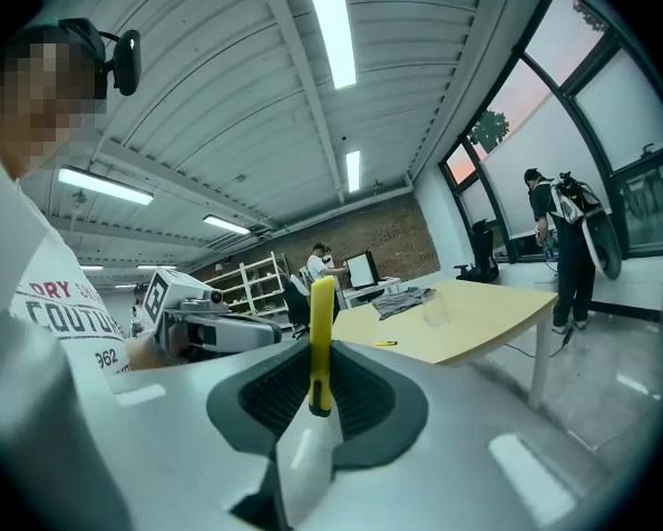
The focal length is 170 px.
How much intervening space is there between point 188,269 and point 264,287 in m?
3.096

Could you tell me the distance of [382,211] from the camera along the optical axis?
4356 millimetres

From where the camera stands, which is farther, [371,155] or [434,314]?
[371,155]

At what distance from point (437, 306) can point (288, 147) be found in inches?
99.93

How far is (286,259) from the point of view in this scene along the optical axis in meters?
4.779

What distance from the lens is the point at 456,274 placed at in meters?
3.363

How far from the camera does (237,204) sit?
2978mm

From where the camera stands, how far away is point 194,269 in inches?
191.65

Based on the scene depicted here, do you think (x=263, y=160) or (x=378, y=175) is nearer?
(x=263, y=160)

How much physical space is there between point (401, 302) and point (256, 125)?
7.670 ft

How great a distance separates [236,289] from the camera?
177.12 inches

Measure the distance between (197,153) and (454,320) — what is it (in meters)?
2.863

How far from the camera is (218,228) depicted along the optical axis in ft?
12.121

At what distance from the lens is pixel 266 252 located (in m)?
4.890

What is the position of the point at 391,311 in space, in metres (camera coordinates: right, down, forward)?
(0.376, 0.289, 1.008)

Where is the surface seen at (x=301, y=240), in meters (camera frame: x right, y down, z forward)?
(-0.858, -0.717, 4.708)

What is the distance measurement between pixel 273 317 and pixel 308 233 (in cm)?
265.8

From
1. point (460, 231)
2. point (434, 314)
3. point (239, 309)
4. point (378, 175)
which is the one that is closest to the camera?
point (434, 314)

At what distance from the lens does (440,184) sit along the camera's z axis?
2.993 metres

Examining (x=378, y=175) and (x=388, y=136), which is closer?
(x=388, y=136)

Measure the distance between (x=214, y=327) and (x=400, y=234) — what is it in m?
4.660

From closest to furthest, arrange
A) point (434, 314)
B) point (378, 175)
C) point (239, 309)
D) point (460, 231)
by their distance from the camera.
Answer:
1. point (434, 314)
2. point (460, 231)
3. point (378, 175)
4. point (239, 309)

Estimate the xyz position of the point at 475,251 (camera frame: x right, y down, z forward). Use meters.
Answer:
(2.040, -0.182, 1.987)
